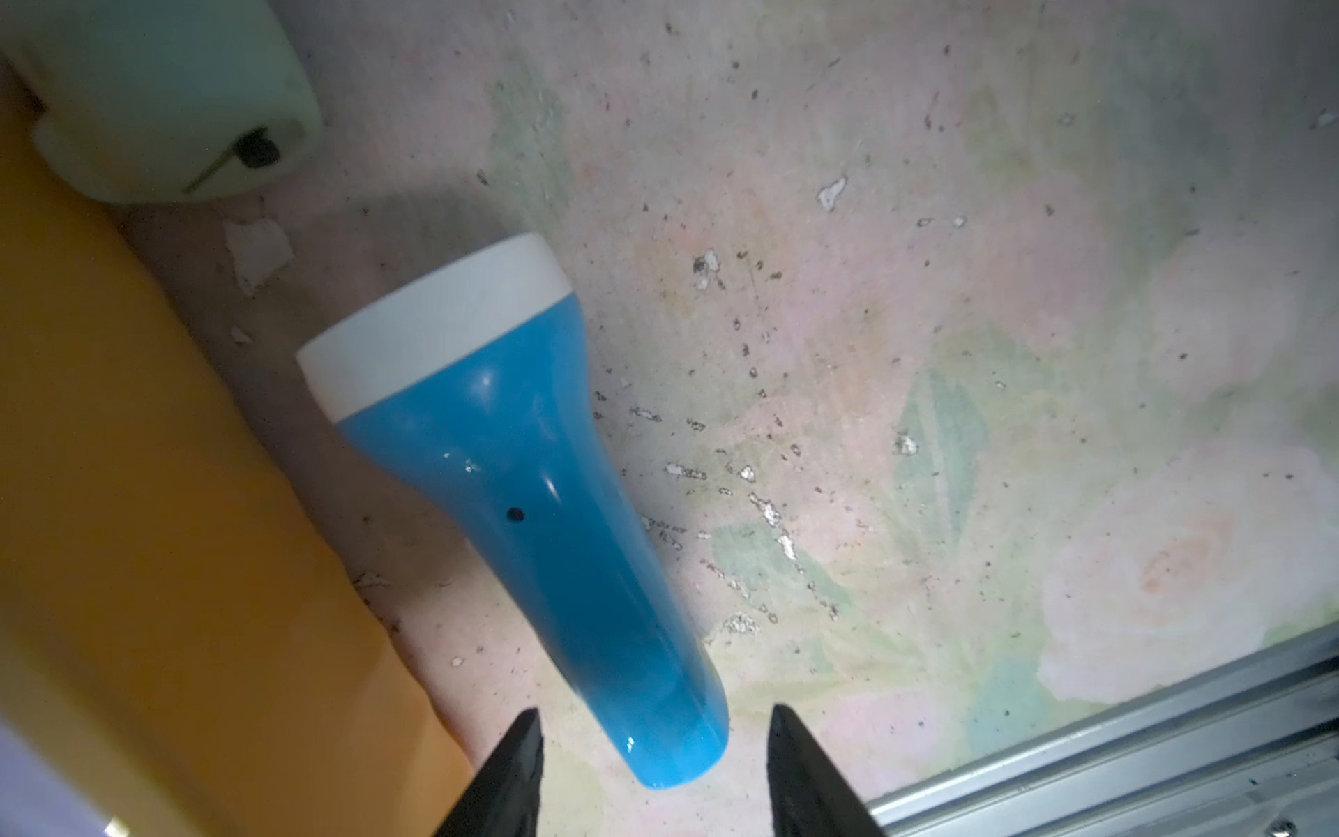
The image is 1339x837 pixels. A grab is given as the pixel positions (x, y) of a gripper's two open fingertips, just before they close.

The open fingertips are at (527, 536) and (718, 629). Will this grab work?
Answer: No

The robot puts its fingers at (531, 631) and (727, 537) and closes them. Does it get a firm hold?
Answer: Yes

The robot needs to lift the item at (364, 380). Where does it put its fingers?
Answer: [[474, 619], [697, 366]]

